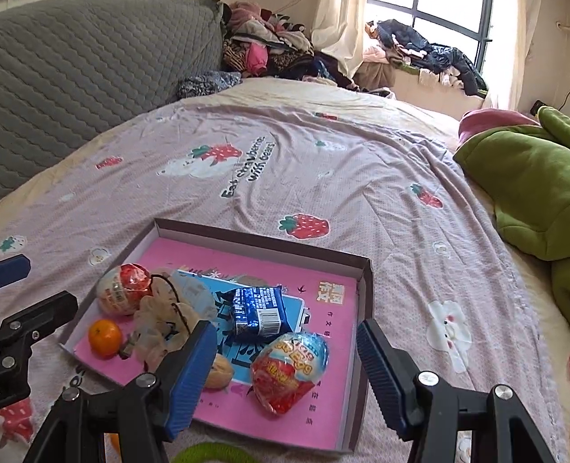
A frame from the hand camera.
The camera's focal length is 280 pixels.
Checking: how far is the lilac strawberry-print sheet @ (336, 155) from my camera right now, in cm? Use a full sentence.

Along the camera's viewing axis, the lilac strawberry-print sheet @ (336, 155) is 58.9 cm out.

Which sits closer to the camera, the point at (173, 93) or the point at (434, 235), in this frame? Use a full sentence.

When the point at (173, 93) and the point at (434, 235) are compared by distance to the camera, the closer is the point at (434, 235).

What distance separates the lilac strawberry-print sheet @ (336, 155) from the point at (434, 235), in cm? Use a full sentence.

The vector from the lilac strawberry-print sheet @ (336, 155) to the point at (434, 235) has a length of 28.6 cm.

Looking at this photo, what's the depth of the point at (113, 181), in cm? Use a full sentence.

Along the camera's viewing axis, the point at (113, 181) is 47.7 cm out.

